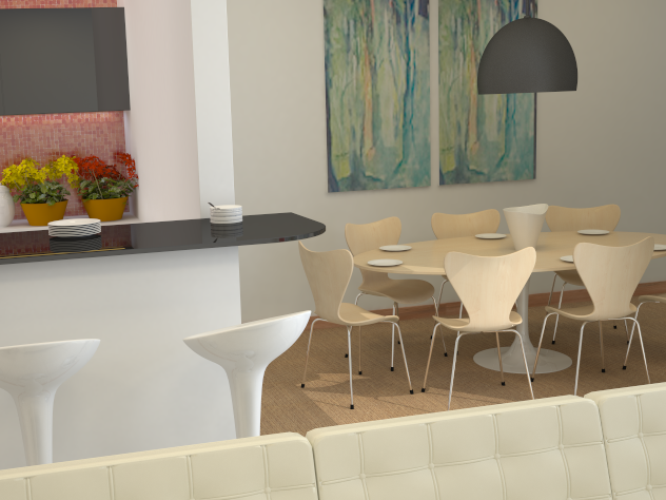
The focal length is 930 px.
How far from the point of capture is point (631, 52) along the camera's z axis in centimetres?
767

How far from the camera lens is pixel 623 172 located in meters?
7.81

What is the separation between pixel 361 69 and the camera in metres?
6.90

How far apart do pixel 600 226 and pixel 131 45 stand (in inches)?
138

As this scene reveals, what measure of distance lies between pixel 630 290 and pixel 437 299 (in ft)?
7.29

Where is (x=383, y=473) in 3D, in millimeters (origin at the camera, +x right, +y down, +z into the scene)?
(120, 541, 2284)

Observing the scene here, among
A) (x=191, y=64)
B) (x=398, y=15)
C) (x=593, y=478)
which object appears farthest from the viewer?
(x=398, y=15)

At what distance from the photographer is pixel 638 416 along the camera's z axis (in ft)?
8.29

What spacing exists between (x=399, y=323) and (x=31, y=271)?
14.0ft

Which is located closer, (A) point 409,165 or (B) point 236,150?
(B) point 236,150

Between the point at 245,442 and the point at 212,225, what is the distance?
1818 mm

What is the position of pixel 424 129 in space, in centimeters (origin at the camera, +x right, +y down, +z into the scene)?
(68, -91, 714)

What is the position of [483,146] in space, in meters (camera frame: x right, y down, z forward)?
(1.15, -0.80, 7.32)

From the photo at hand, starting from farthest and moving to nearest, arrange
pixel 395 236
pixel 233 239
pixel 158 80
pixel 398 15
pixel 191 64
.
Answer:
1. pixel 398 15
2. pixel 395 236
3. pixel 158 80
4. pixel 191 64
5. pixel 233 239

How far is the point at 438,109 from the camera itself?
7.15 metres

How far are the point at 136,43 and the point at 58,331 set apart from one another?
8.80 ft

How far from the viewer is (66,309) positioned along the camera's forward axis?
3.37 m

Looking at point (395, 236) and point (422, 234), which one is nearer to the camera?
point (395, 236)

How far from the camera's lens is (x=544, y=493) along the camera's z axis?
94.7 inches

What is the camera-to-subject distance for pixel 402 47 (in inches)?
275

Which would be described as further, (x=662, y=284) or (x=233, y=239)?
(x=662, y=284)

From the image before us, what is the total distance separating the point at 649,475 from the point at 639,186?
573cm

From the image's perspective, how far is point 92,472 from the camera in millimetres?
2060
